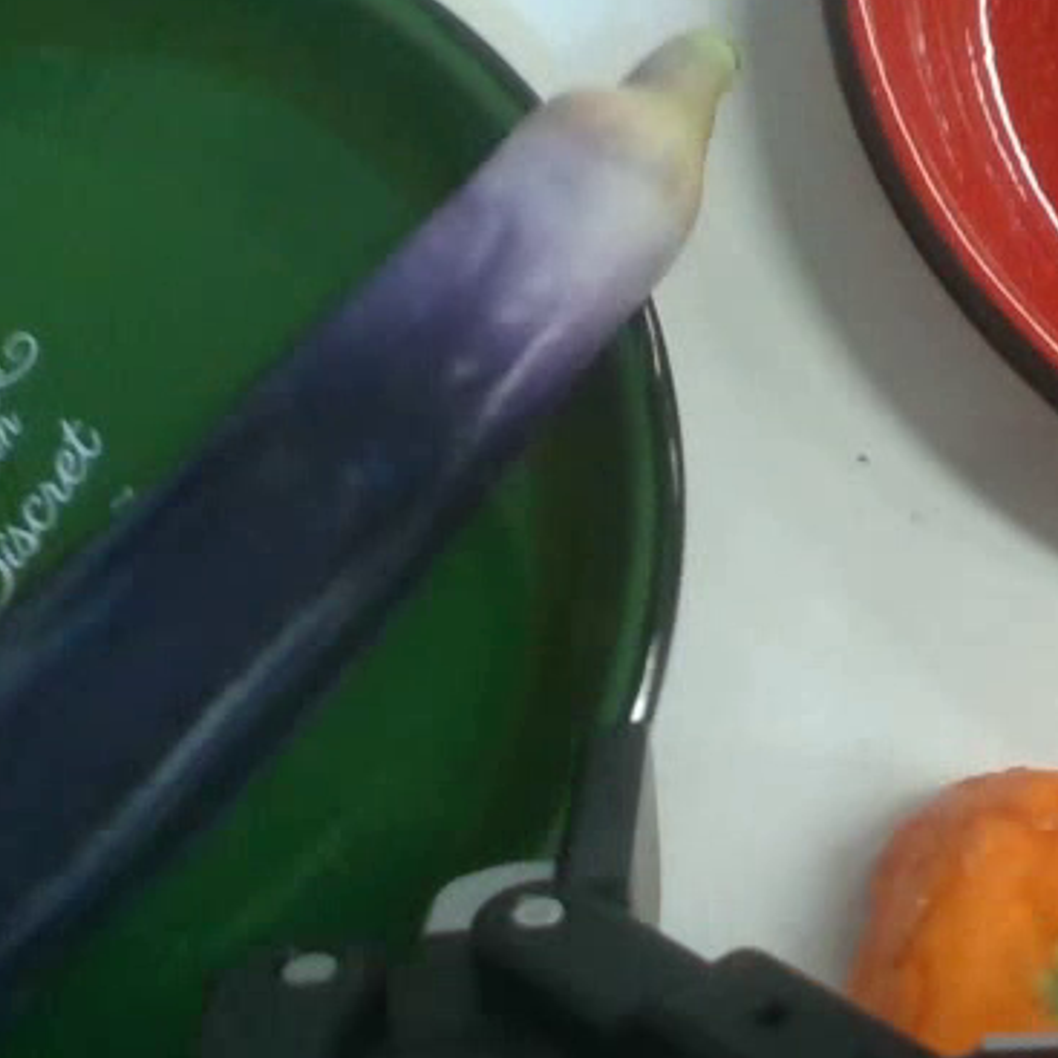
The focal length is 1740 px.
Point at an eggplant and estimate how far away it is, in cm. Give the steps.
Pixel: (281, 606)
Opposite edges: (176, 477), (347, 657)
Size in pixels = √((347 - 176)² + (657 - 477)²) = 248 px
Physical size ≈ 3.4 cm
Distance from the camera = focal length × physical size / size in pixels = 1740 × 3.4 / 248 = 23.9 cm
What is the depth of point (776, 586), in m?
0.287
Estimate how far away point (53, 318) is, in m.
0.297
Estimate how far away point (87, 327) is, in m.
0.297
